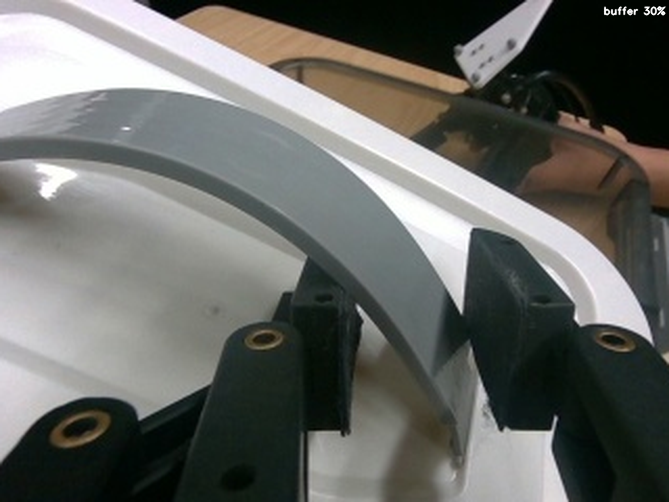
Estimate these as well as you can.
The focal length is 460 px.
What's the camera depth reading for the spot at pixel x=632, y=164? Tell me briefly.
It's about 249 millimetres away.

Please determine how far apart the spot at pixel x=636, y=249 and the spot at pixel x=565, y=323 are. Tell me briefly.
Best guess: 174 millimetres.

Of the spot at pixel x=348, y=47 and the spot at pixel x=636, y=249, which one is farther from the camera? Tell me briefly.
Farther: the spot at pixel x=348, y=47

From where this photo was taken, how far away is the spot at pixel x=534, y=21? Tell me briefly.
It's roughly 305 millimetres from the lens.

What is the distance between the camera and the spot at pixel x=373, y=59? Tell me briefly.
592 millimetres from the camera.

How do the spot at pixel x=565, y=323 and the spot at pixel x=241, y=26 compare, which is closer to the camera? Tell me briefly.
Should be the spot at pixel x=565, y=323.

